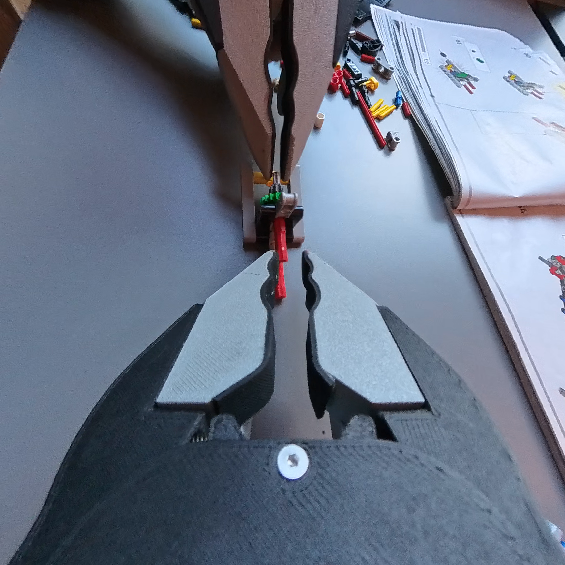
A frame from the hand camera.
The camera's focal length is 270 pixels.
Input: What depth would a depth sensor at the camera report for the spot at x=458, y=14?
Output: 12.9 inches.
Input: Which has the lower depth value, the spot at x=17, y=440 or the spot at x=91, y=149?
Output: The spot at x=17, y=440.
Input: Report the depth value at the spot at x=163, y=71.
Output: 8.5 inches.
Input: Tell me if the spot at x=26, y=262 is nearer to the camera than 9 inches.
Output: Yes.
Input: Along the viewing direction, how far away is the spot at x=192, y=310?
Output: 3.7 inches.
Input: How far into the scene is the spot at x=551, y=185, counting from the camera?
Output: 8.1 inches.
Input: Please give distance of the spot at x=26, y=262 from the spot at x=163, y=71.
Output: 7.0 inches.
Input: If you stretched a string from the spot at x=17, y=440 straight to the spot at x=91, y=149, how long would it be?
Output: 6.7 inches.
